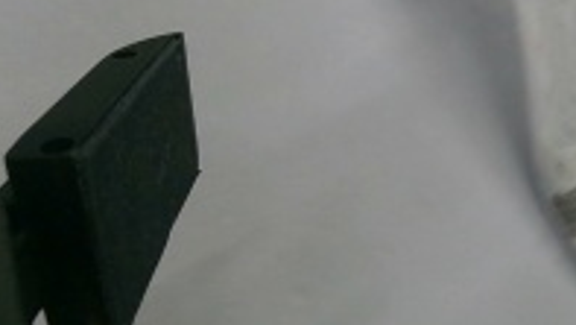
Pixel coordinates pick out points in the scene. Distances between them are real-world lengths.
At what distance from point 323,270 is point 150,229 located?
7.2cm

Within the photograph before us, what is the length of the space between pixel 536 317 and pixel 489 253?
0.75 inches

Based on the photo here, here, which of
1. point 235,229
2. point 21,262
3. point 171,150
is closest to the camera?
point 21,262

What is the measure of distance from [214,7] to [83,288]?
0.117 metres

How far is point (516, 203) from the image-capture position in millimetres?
169

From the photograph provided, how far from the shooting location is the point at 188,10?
0.179 meters

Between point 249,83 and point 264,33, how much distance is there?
0.017 metres

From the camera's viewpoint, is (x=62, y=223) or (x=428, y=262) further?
(x=428, y=262)

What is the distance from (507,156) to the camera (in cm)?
17.4

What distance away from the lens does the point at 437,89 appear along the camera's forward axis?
180 mm

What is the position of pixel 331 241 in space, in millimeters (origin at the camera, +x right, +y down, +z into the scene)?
(11, 19, 158)

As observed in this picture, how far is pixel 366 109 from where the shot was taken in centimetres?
17.5

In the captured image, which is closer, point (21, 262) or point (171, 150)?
point (21, 262)

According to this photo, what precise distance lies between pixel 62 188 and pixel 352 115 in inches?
4.26

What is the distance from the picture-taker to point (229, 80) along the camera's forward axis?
0.172 meters

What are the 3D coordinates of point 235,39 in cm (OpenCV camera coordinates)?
(-1.4, -3.5, 17.7)

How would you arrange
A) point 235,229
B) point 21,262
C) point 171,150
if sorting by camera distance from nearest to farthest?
point 21,262
point 171,150
point 235,229

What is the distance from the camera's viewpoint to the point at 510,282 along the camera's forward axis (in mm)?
160

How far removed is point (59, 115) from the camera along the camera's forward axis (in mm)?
81

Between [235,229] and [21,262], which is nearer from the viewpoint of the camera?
[21,262]

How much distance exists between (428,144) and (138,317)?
85 mm

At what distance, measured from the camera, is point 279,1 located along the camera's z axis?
0.185m

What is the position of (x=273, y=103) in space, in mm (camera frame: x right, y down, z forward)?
(-3, -16, 171)
